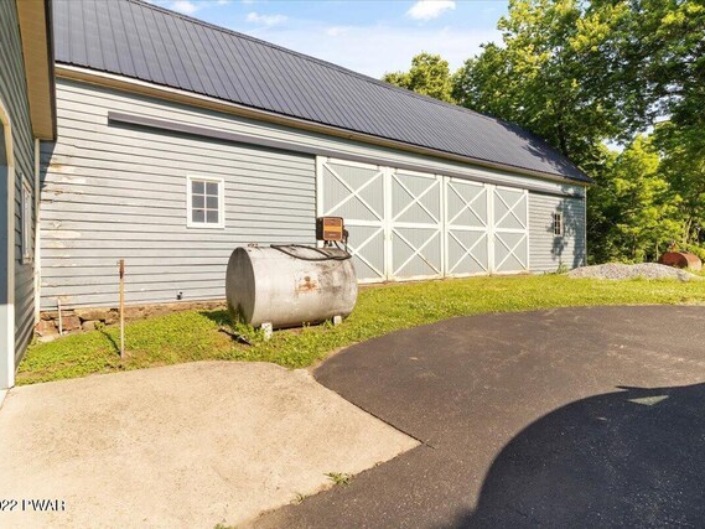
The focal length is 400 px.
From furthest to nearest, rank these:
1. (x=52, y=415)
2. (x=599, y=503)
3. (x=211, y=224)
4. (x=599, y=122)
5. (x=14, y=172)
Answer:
(x=599, y=122) > (x=211, y=224) > (x=14, y=172) > (x=52, y=415) > (x=599, y=503)

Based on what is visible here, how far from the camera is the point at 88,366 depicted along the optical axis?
16.5 feet

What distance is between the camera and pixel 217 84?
29.3 feet

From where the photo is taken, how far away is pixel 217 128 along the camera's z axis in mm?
8711

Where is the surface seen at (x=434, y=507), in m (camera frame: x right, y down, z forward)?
(0.50, 1.47, 2.40)

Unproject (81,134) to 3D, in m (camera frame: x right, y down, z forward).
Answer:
(-4.83, -2.33, 7.32)

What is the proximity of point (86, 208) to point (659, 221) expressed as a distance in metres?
24.5

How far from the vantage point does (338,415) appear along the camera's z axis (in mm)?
3724

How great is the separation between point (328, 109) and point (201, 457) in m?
9.69

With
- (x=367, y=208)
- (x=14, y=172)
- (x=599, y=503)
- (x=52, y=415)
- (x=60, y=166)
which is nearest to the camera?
(x=599, y=503)

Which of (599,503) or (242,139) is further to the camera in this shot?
(242,139)

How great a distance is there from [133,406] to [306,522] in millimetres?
2382

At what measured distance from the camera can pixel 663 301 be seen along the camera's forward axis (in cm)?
833

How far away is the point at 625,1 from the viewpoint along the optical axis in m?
18.2

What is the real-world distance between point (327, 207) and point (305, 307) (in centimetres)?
462

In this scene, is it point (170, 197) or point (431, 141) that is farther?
point (431, 141)

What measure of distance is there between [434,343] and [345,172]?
626 cm

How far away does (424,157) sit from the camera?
12613 mm

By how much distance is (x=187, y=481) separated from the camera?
272 centimetres

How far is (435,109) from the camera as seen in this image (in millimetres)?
16006

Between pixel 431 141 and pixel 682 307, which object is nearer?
pixel 682 307

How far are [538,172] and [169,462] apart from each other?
16.4 metres

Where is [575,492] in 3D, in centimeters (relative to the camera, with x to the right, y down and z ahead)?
(140, 143, 243)
